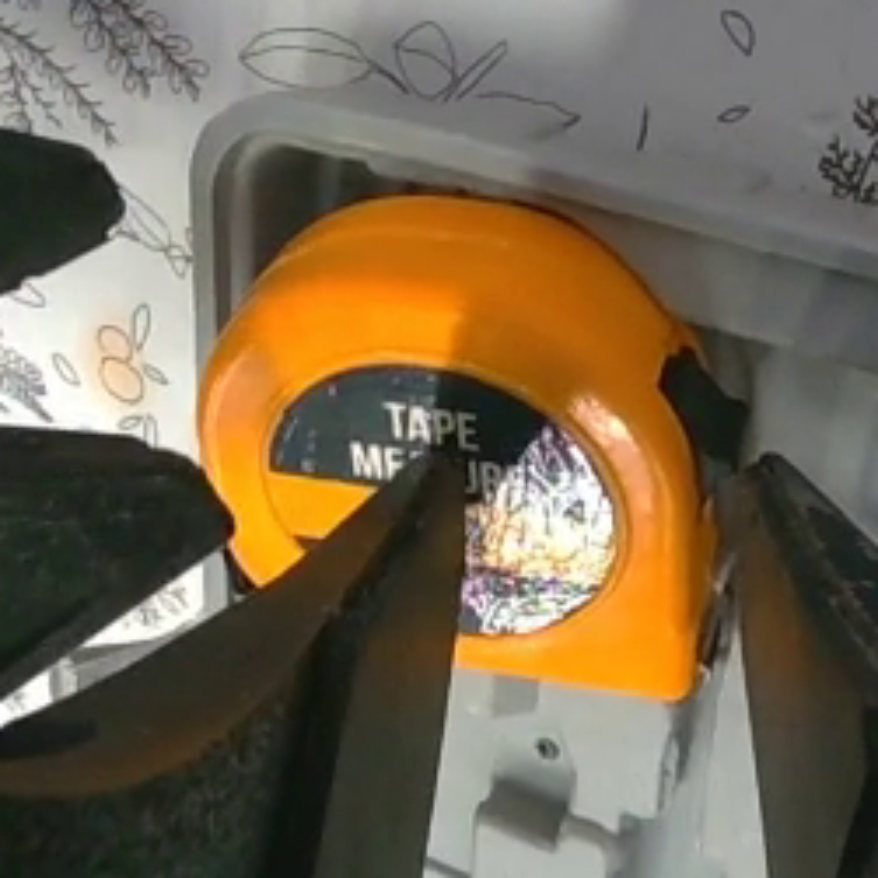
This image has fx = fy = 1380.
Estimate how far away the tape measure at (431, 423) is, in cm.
15.3
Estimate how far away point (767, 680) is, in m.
0.121
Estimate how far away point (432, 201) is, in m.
0.149
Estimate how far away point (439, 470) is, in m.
0.137
